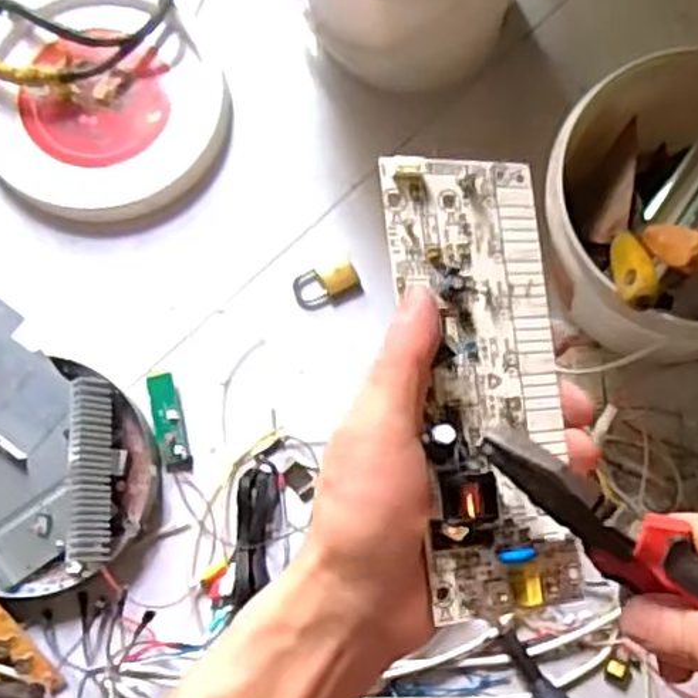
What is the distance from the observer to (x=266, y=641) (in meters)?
0.317

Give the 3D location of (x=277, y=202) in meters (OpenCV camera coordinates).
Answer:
(-0.062, -0.134, 0.865)

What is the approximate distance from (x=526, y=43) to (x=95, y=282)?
46.4cm

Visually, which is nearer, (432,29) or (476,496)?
(476,496)

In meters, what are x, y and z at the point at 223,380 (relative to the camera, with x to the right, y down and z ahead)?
(-0.108, 0.031, 0.811)

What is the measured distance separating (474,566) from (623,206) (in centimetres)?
43.4

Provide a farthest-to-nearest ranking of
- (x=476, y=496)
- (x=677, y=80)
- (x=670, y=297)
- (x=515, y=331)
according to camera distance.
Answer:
(x=670, y=297) > (x=677, y=80) > (x=515, y=331) > (x=476, y=496)

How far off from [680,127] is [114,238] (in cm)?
52.8

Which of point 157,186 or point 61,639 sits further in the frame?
point 157,186

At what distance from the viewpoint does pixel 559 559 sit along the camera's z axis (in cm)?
35.5

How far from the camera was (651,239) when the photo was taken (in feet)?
2.070

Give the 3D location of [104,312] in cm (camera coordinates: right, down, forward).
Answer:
(-21.1, -2.9, 82.6)

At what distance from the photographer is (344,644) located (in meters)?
0.320

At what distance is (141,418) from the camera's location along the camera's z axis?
0.792 meters

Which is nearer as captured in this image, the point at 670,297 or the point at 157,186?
the point at 670,297

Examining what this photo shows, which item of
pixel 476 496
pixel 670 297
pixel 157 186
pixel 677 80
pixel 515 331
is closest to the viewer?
pixel 476 496

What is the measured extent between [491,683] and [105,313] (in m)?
0.468

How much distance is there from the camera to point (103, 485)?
77.7 cm

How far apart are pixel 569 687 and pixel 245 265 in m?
0.478

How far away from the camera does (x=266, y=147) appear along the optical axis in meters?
0.877

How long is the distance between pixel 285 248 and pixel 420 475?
0.543 metres

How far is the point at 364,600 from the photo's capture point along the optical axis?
0.321 meters

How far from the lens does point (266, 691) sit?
31.0 centimetres
